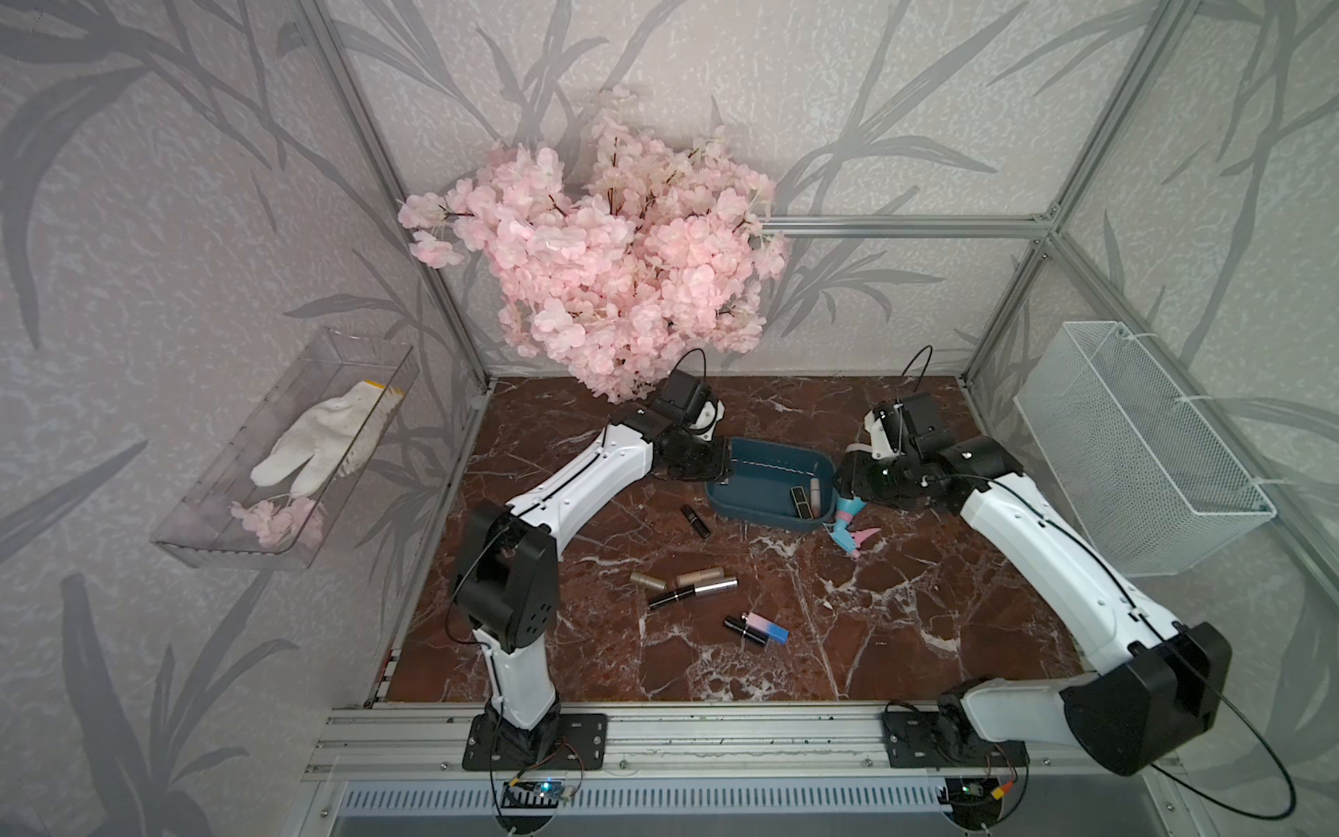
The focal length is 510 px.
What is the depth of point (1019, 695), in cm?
56.1
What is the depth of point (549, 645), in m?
0.845
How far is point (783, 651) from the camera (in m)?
0.836
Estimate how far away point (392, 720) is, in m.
0.782
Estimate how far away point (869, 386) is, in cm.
121.0
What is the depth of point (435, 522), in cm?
103.7
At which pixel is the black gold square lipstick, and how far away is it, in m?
(803, 493), 1.002 m
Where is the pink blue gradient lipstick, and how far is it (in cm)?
(780, 632), 84.3 cm
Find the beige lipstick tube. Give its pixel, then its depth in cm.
(706, 575), 90.5 cm
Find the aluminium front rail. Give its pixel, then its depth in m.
(642, 743), 0.763 m
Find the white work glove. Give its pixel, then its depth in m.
(332, 437), 0.695 m
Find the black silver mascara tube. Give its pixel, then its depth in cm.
(724, 584), 88.7 cm
